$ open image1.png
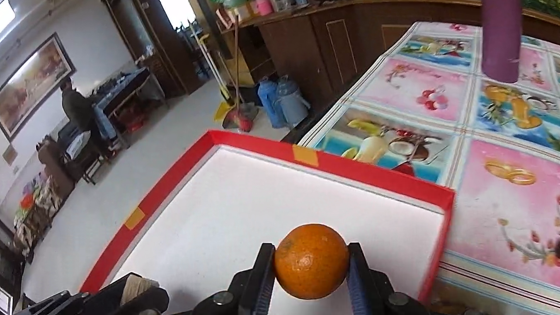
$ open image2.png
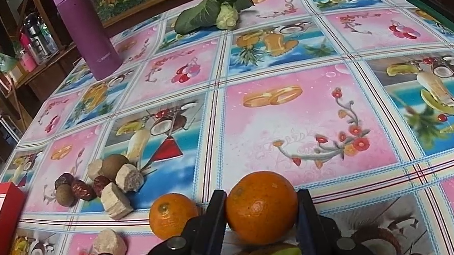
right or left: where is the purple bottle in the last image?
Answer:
left
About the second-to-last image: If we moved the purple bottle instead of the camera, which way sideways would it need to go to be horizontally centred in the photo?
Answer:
left
